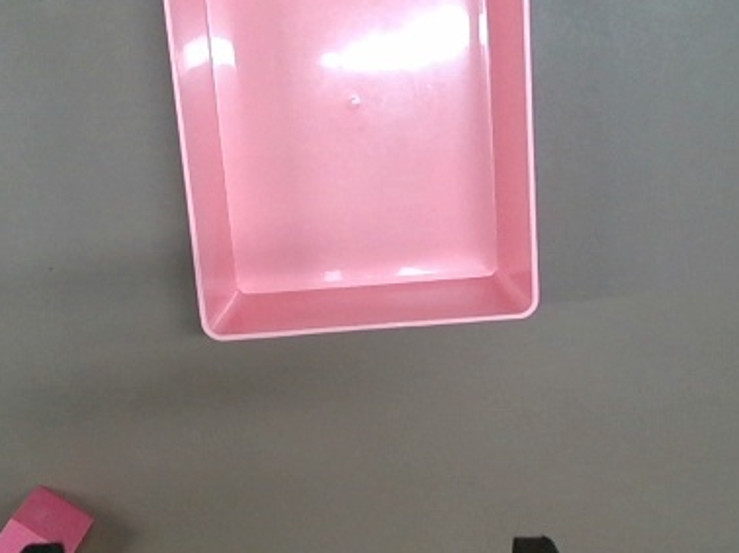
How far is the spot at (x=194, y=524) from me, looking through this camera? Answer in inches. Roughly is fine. 27 inches, roughly.
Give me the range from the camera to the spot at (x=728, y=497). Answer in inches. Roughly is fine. About 27 inches from the camera.
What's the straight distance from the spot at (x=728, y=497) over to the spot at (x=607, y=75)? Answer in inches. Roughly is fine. 15 inches or so.
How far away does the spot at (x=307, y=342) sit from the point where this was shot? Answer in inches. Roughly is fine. Close to 26 inches.
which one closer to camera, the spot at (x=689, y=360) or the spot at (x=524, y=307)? I'd say the spot at (x=524, y=307).
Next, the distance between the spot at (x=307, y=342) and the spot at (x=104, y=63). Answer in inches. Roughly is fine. It comes to 11 inches.
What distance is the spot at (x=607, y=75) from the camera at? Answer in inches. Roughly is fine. Looks like 24 inches.
